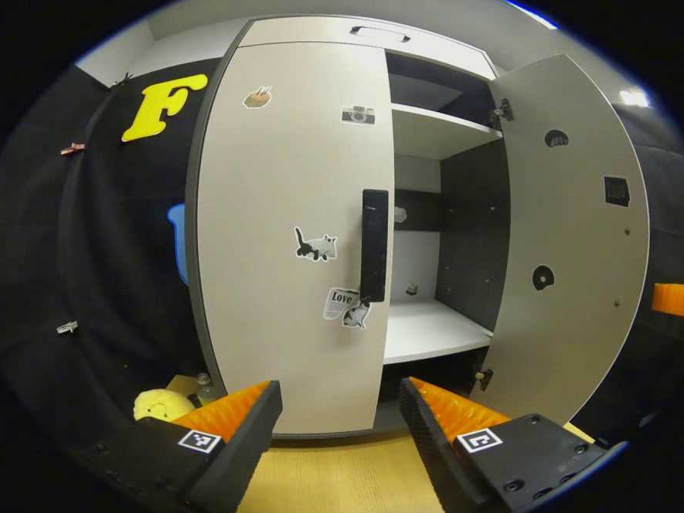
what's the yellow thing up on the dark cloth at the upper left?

It's a big yellow letter F.

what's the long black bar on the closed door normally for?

pulling the door open

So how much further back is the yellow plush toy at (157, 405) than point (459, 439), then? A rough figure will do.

34 centimeters

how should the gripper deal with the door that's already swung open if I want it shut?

push it gently by its outer edge, keep clear of the hinges

